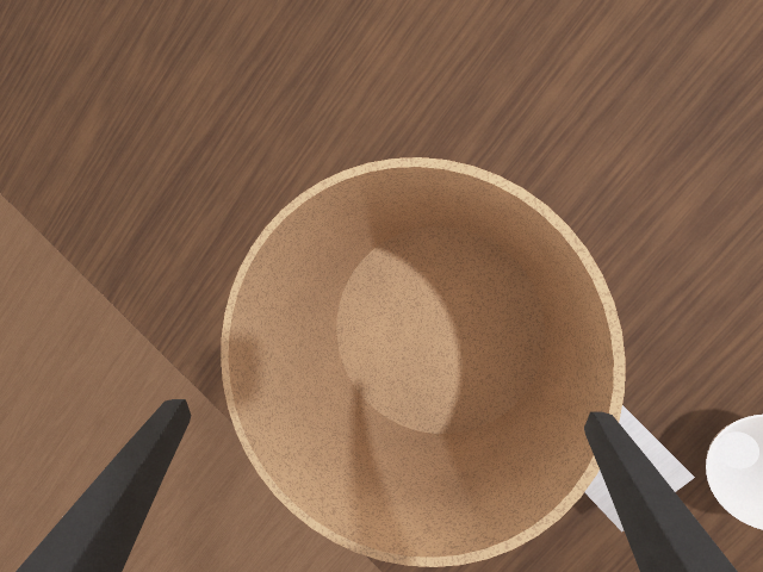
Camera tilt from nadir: 13°
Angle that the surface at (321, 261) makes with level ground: 88°
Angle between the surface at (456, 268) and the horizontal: 0°
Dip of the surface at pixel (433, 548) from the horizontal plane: 90°
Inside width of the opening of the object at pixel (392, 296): 203 millimetres
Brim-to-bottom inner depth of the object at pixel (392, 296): 166 millimetres
